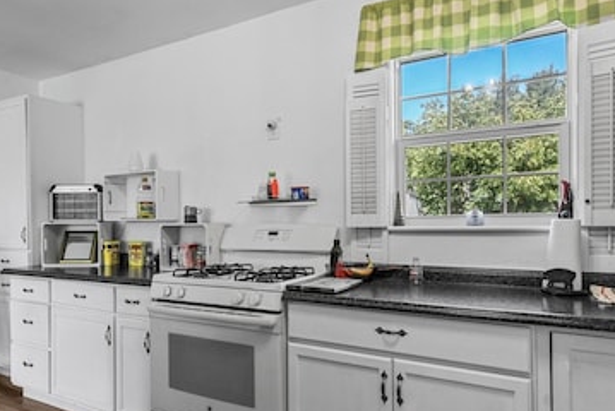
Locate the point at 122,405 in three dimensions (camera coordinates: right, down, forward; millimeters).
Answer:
(-1126, 1213, 2767)

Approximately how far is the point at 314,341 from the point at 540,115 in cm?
155

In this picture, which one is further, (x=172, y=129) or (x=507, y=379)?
(x=172, y=129)

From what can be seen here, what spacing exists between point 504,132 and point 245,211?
162 cm

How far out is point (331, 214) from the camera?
2.85 m

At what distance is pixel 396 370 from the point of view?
1.91 meters

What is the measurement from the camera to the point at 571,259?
207 cm

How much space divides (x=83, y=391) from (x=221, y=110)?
208cm

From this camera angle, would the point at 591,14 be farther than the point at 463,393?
Yes

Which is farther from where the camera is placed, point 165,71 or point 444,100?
point 165,71

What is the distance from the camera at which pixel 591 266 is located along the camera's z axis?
86.1 inches

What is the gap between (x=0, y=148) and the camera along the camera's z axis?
373 cm

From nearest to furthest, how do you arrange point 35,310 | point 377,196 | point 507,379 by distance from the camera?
point 507,379
point 377,196
point 35,310

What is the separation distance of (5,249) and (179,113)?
5.95 feet

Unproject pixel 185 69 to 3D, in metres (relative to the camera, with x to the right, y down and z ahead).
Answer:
(-0.90, -1.00, 3.49)

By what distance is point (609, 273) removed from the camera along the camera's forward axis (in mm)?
2153

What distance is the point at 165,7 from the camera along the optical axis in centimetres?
299

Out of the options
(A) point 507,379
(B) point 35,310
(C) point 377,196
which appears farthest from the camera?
(B) point 35,310

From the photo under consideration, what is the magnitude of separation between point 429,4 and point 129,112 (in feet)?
7.93

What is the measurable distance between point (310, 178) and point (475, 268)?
107 cm

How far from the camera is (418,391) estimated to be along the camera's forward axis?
6.12ft

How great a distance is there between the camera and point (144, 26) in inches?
128

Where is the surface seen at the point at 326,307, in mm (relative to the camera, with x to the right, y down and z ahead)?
(77, 451, 2075)
